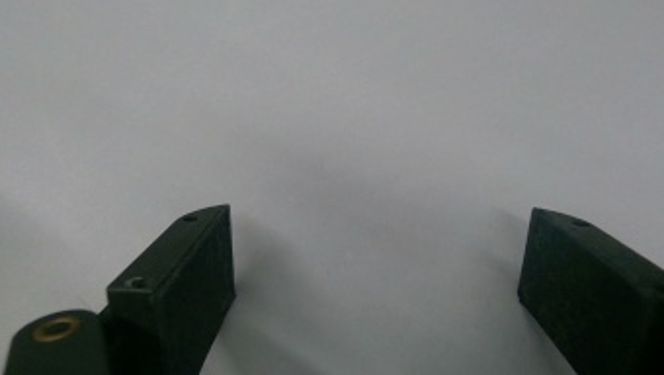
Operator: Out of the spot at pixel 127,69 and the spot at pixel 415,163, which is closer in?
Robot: the spot at pixel 415,163
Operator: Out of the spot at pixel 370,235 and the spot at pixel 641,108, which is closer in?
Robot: the spot at pixel 370,235
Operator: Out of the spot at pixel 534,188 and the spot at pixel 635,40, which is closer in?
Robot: the spot at pixel 534,188
